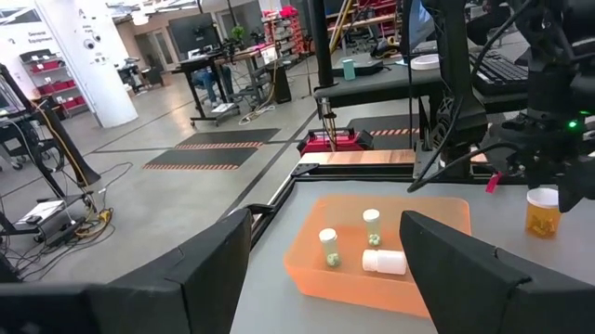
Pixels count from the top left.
the small pale bottle near [370, 213] distance from viewpoint: 495 mm
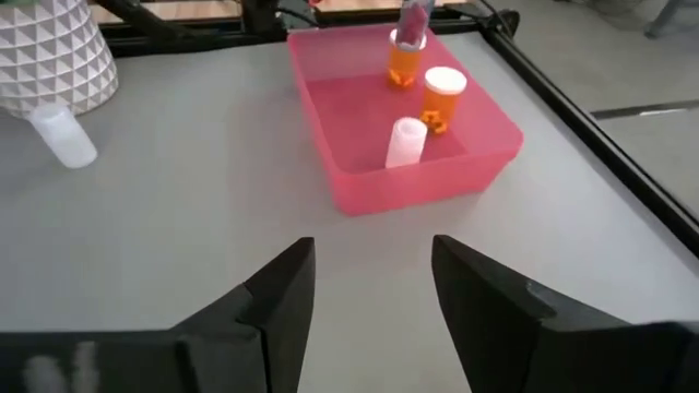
the pink bin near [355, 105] distance from viewpoint: 450 mm
